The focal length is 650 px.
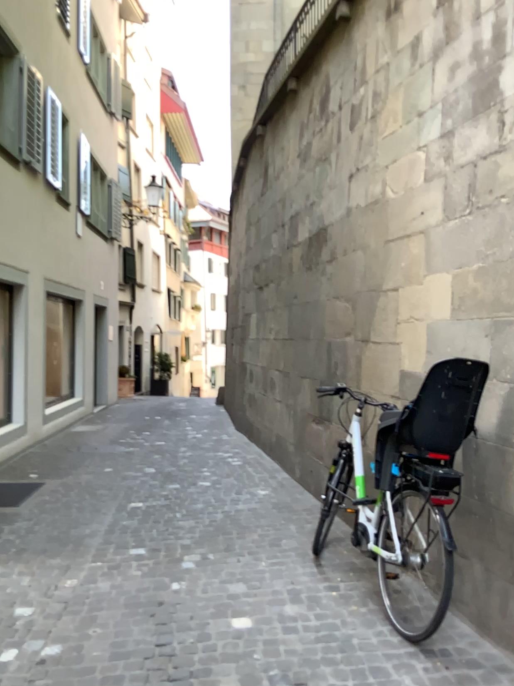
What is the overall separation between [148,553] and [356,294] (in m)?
2.31

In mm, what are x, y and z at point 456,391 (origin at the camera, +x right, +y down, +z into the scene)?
(913, 221, 2976)

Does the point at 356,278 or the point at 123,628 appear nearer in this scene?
the point at 123,628

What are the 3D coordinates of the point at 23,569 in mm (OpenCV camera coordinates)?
(-1438, 1391, 4103)

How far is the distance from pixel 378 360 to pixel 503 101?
185cm

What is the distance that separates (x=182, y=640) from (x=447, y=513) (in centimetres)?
141

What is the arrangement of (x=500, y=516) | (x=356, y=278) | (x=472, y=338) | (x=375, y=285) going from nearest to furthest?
(x=500, y=516) → (x=472, y=338) → (x=375, y=285) → (x=356, y=278)

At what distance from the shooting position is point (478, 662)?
9.29 ft

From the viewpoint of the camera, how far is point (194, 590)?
370 cm

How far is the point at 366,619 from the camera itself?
10.8 ft

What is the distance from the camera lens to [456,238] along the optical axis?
345 cm

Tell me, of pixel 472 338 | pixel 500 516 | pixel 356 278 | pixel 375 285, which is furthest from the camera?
pixel 356 278

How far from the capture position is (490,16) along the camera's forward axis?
3.19 m

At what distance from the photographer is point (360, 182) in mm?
4845

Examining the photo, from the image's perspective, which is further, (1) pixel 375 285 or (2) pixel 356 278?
(2) pixel 356 278

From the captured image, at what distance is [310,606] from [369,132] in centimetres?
322

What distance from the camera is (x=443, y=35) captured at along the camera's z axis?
367 cm

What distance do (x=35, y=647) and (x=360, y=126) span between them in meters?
4.00

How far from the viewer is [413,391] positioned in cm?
380

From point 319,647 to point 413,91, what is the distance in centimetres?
320

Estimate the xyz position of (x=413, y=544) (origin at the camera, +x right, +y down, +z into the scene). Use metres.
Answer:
(0.78, 1.01, 3.29)

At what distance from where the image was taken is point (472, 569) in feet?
10.5
